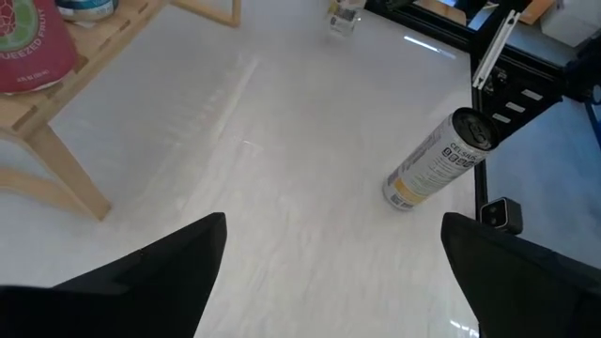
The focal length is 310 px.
Is the red can @ (x=38, y=54) less than 10 cm from the gripper's fingertips? Answer yes or no.
no

Along the gripper's axis, how far is the Spindrift can @ (x=462, y=140) ahead of the jaws, in cm?
19.7 cm

Measure the sideways offset of the Spindrift can @ (x=462, y=140) from the jaws. Report lengths in cm.
14.7 cm to the right

